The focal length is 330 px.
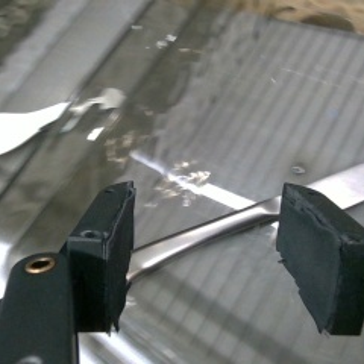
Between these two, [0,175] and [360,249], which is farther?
[0,175]

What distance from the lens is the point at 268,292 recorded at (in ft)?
0.58

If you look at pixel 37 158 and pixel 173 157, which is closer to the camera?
pixel 37 158

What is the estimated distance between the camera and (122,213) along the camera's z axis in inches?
3.24

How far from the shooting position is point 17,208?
0.15m

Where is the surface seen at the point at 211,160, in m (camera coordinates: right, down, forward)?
(0.019, -0.015, 0.218)

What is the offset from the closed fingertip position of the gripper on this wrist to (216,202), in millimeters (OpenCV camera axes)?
(15, 6, 92)

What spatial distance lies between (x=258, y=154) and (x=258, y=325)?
0.10m

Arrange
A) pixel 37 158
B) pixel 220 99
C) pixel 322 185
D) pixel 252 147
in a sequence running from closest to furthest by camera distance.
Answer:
pixel 37 158, pixel 322 185, pixel 252 147, pixel 220 99

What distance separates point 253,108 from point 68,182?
136 millimetres

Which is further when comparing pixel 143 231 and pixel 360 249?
pixel 143 231

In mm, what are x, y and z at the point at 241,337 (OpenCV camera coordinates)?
(31, 81, 172)

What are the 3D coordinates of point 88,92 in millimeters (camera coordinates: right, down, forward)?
(-48, -47, 169)

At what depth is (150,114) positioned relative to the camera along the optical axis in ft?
0.60

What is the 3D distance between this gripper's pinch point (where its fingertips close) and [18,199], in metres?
0.09

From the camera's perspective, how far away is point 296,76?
0.759ft

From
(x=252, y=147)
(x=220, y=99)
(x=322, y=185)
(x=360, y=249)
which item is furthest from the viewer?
(x=220, y=99)

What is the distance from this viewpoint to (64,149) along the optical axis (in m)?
0.16

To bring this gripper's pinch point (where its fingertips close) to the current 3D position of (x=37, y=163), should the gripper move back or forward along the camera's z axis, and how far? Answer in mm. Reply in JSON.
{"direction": "forward", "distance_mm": 45}

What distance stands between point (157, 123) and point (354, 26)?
16.1 cm

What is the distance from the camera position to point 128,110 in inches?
6.88

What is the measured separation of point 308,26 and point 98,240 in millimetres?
248

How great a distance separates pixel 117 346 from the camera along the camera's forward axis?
18.4 cm

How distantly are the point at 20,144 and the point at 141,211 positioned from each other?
11.8cm

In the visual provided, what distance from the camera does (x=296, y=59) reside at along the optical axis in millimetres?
238

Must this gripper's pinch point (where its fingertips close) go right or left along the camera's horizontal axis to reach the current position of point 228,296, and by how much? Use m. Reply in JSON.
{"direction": "right", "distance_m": 0.019}

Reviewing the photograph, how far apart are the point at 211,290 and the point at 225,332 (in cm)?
2.3
